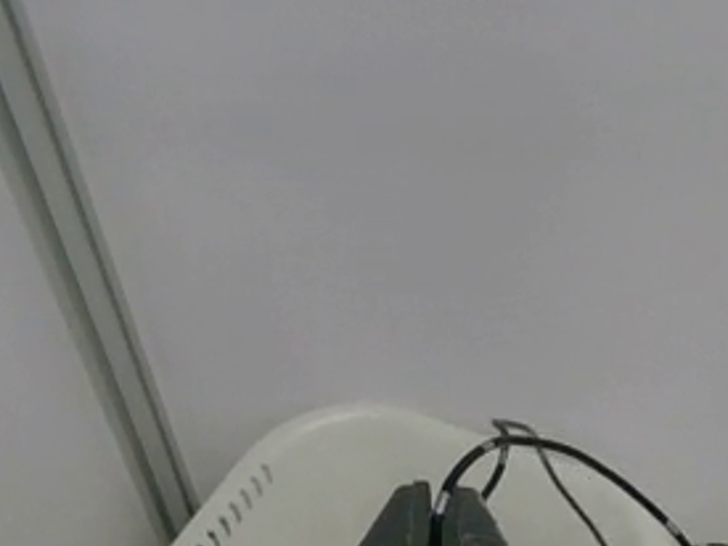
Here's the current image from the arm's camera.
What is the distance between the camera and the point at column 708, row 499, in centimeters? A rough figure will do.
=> That's 72 cm.
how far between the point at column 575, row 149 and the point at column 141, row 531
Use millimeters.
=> approx 461 mm
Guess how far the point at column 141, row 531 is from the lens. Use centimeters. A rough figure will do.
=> It's about 79 cm away.
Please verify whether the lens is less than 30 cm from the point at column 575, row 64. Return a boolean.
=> False
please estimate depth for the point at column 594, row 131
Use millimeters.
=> About 530 mm from the camera.
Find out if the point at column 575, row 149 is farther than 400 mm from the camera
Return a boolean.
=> True
